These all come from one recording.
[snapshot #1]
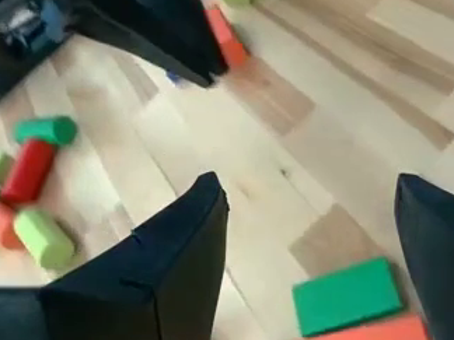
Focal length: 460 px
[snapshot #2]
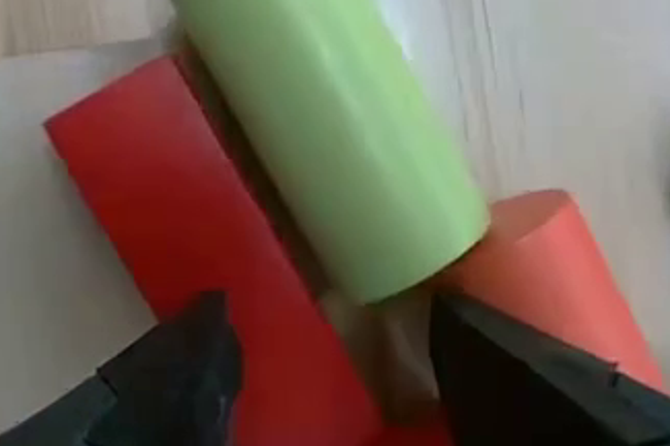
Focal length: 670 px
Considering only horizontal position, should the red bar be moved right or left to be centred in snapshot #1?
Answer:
Right
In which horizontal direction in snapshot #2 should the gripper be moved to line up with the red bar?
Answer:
Left
